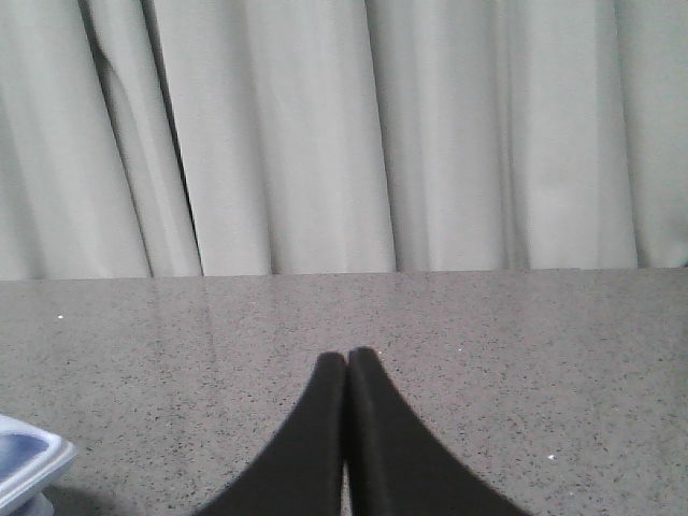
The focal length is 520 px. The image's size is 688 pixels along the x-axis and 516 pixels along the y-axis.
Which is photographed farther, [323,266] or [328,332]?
[323,266]

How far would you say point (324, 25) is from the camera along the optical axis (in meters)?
0.600

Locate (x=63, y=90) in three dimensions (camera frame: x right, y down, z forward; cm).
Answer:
(-35.5, -19.5, 66.3)

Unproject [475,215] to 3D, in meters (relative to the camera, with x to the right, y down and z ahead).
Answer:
(0.157, -0.039, 0.649)

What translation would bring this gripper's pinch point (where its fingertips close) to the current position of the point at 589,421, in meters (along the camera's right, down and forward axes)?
(0.171, 0.093, 0.260)

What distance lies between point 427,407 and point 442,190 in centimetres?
31.0

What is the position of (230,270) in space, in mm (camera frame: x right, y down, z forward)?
(-159, 32, 710)

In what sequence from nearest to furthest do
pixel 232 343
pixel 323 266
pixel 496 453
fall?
pixel 496 453, pixel 232 343, pixel 323 266

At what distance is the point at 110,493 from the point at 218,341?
0.664 ft

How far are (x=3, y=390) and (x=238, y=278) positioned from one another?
0.944 ft

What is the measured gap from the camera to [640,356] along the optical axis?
1.484 feet

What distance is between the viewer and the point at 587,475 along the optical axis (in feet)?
1.083

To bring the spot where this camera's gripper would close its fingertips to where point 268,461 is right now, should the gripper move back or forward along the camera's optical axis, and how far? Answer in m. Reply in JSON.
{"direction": "back", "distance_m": 0.044}

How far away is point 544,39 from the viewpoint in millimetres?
581

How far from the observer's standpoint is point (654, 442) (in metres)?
0.354

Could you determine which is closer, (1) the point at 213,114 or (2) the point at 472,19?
(2) the point at 472,19

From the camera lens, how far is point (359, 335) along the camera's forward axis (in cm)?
52.3

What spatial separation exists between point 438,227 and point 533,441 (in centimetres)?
33.7

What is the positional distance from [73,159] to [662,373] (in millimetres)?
700

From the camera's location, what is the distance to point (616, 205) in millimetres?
619

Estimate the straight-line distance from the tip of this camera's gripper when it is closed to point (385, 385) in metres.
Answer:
0.024

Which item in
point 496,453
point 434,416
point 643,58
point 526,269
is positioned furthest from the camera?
point 526,269

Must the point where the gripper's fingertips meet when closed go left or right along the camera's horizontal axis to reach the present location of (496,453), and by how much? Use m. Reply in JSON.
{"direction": "right", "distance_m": 0.098}

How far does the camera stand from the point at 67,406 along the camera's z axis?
44.5 centimetres

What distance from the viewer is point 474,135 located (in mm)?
622

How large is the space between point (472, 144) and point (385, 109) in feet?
0.374

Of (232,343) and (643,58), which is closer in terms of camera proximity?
(232,343)
